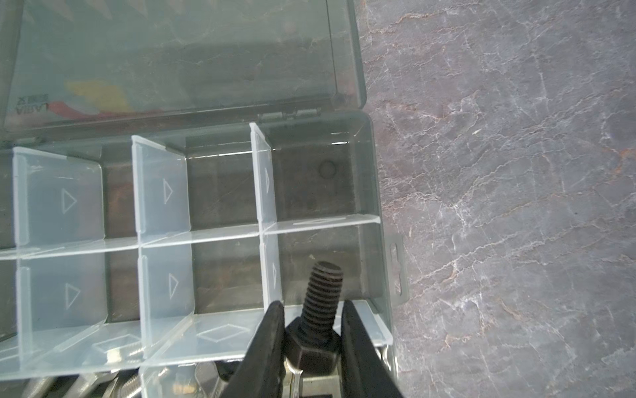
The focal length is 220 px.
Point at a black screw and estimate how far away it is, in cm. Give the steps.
Location: (321, 299)
Edge pixels: (304, 300), (337, 307)
Apparent size = √((337 − 304)² + (307 − 300)²) = 34 px
Physical size ≈ 1.0 cm
Distance = focal length × physical size ÷ apparent size = 220 × 1.0 ÷ 34 = 6.5 cm
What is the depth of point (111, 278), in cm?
18.6
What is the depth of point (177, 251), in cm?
16.7
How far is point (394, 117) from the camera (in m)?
0.19
